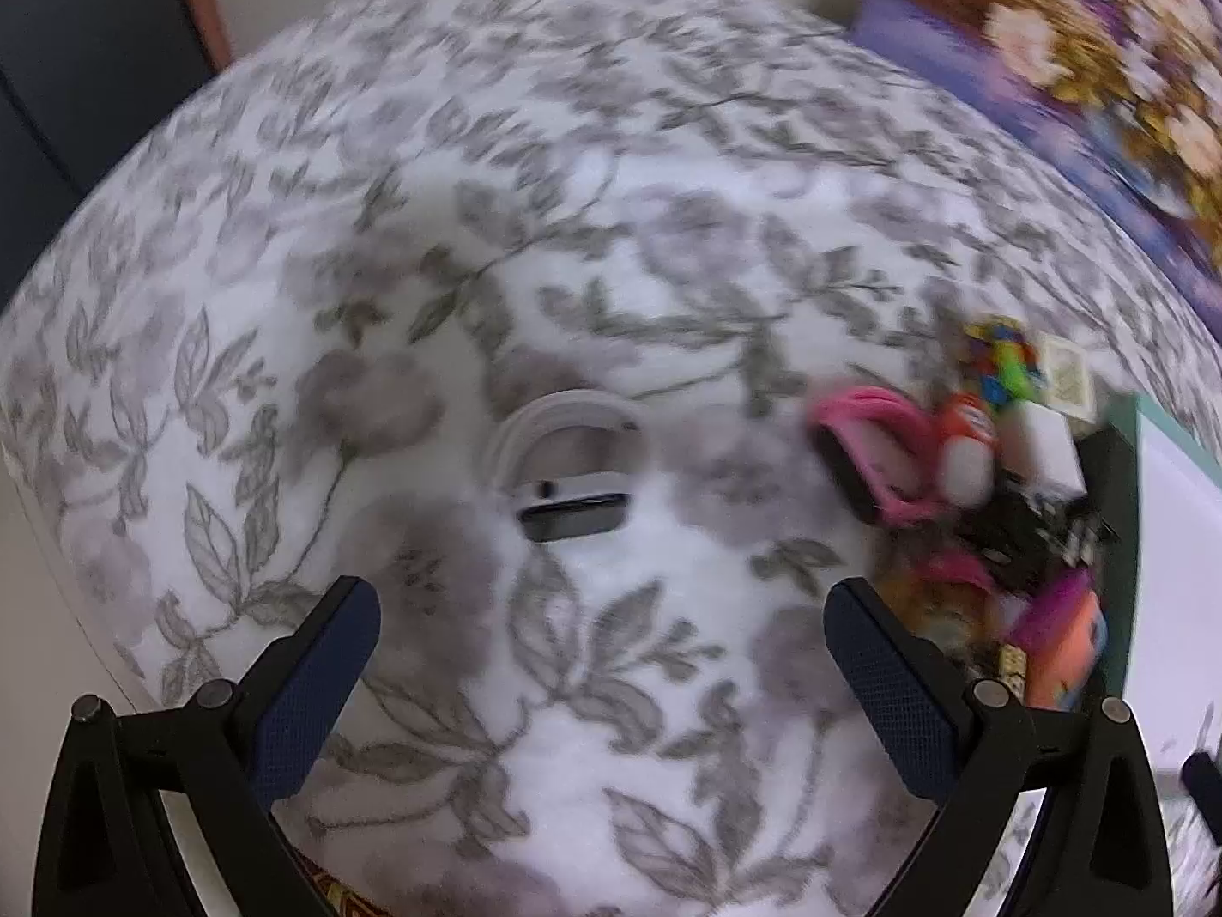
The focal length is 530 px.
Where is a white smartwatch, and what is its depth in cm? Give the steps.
Location: (565, 458)
Opposite edges: (486, 478), (648, 450)
Size in the image = sqrt((648 - 486)^2 + (478 - 450)^2) = 164 px
True size ≈ 6.0 cm
Depth = focal length * true size / size in the image = 530 * 6.0 / 164 = 19.4 cm
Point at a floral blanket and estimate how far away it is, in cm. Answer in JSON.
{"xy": [503, 179], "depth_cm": 24.5}
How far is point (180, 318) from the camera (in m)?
0.213
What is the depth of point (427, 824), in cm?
13.8
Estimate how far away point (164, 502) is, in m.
0.176
